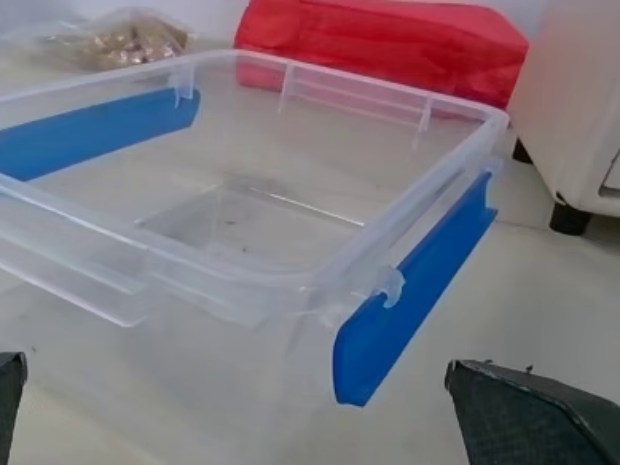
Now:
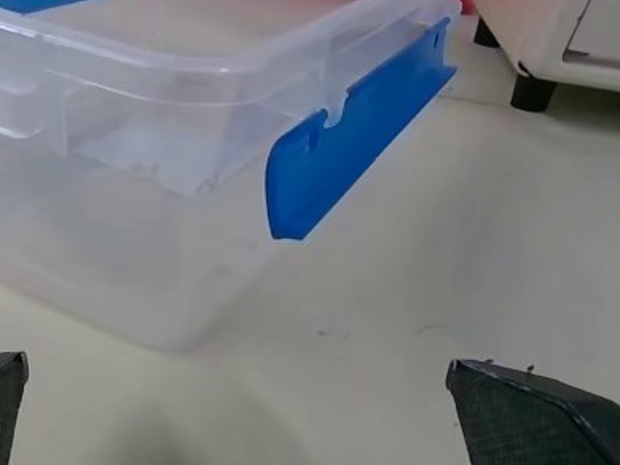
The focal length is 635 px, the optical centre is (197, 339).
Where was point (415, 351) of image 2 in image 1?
out of view
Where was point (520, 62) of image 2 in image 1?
[558, 192]
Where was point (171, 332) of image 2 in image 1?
out of view
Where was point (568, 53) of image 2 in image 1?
[603, 189]
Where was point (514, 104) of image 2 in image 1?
[552, 227]
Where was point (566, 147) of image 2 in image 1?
[605, 273]
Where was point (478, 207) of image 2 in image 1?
[520, 339]
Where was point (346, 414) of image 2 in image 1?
out of view
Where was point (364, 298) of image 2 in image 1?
[413, 436]
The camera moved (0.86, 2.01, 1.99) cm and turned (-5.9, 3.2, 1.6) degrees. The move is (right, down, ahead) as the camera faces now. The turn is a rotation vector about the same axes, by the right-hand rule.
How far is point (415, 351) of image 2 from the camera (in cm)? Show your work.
Match in image 1: out of view, so can't triangulate
Depth ≈ 16.8 cm
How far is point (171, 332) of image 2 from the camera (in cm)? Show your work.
Match in image 1: out of view, so can't triangulate
Depth ≈ 16.3 cm
